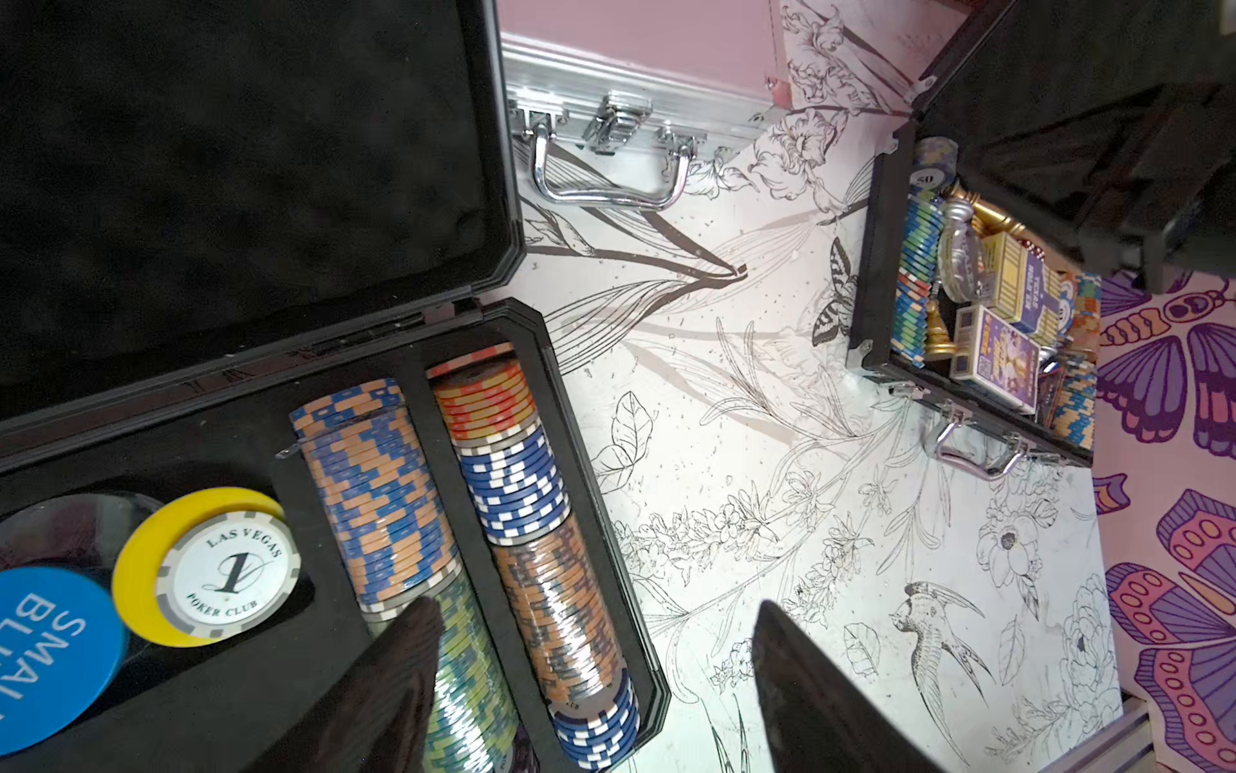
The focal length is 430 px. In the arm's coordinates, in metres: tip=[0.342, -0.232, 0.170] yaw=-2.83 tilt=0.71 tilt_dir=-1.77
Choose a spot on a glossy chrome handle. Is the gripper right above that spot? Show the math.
Glossy chrome handle: pixel (594, 197)
Where the gripper would land: (512, 538)
Gap right in the image ≈ 0.056 m
Gap up in the image ≈ 0.177 m
Image right, in the arm's axes = (cos(yaw), sin(yaw)) = (cos(-2.83), sin(-2.83)) = (-0.952, -0.307)
Image up, in the arm's axes = (-sin(yaw), cos(yaw)) = (0.307, -0.952)
Move = gap right × image right + gap up × image up = 0.056 × (-0.952, -0.307) + 0.177 × (0.307, -0.952) = (0.001, -0.186) m
Goal = tip + move = (0.342, -0.232) + (0.001, -0.186) = (0.343, -0.418) m
Distance to move = √(0.001² + (-0.186)²) = 0.186 m
Lined up (within 0.02 m)? 0.186 ≥ 0.02, so no
